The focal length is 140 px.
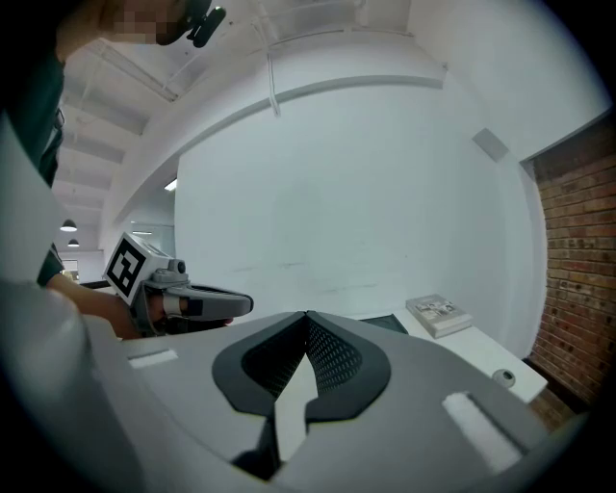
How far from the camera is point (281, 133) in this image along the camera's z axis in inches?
29.49

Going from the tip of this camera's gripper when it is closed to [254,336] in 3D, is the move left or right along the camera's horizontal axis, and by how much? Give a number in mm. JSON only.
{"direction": "left", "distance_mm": 21}

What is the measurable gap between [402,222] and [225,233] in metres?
0.975

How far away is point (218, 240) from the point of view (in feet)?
2.730

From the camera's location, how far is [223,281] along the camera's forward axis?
821 mm

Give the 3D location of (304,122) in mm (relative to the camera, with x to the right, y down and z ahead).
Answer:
(-30, -708, 719)

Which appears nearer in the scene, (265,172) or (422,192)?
(422,192)

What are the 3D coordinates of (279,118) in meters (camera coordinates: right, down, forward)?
(-0.192, -0.788, 0.755)

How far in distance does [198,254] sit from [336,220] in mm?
949

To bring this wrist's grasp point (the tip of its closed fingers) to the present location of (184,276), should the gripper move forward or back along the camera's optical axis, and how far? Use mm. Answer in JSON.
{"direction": "forward", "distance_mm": 60}

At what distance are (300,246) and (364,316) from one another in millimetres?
462

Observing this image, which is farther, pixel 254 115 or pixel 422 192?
pixel 254 115

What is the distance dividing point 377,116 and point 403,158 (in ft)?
0.987

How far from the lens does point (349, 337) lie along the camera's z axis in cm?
6.4

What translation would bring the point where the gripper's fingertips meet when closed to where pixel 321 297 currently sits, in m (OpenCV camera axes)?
(0.067, 0.217, 0.581)

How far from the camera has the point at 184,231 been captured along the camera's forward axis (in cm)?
92.2

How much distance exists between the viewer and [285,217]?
734mm

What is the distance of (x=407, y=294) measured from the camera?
1.963 feet

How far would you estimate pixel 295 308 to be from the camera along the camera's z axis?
716 millimetres

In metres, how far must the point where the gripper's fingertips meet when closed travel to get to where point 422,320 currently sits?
0.607

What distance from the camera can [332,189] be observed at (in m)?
0.684

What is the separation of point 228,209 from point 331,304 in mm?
805

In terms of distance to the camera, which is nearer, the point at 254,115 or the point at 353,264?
the point at 353,264

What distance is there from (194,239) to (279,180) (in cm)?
74.8

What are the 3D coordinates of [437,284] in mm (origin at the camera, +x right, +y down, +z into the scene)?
(626, 208, 563)
